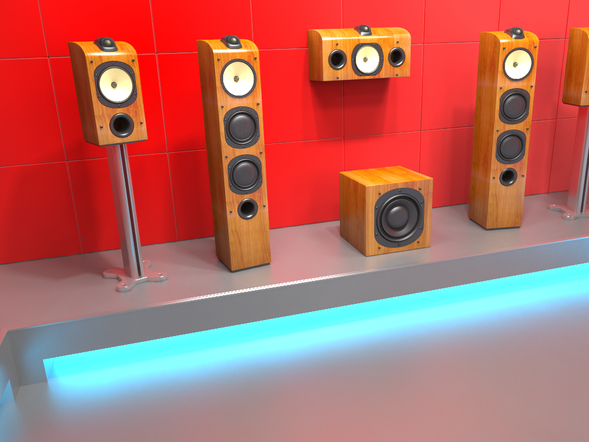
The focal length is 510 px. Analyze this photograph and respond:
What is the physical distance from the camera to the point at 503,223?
281 cm

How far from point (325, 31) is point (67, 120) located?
137 centimetres

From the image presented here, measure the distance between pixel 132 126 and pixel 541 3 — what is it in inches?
100

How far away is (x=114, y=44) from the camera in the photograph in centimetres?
202

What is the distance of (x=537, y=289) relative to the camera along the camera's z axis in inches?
105

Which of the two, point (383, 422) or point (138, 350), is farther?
point (138, 350)

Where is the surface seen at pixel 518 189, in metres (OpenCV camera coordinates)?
(1.21, -0.17, 2.76)

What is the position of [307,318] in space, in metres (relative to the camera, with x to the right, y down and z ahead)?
(0.06, 0.47, 2.46)

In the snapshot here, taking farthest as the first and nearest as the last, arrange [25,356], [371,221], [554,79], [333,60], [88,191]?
[554,79] > [333,60] > [88,191] > [371,221] > [25,356]

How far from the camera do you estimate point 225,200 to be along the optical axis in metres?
2.29

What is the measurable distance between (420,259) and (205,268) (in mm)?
1041

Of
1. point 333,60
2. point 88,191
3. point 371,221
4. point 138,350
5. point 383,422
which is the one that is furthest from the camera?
point 333,60

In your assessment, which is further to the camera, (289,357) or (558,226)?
(558,226)

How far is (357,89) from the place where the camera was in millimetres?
2909

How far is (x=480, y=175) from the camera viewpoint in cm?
284

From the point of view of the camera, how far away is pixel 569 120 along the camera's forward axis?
3387 mm

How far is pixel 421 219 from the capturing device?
255 centimetres

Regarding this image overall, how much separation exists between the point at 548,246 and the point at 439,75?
117cm

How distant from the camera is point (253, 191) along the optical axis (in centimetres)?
233

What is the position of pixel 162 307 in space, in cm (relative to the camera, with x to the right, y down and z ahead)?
(-54, 36, 210)

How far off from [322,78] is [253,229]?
0.87 m

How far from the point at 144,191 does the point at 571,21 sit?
9.16 ft

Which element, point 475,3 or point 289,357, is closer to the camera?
point 289,357
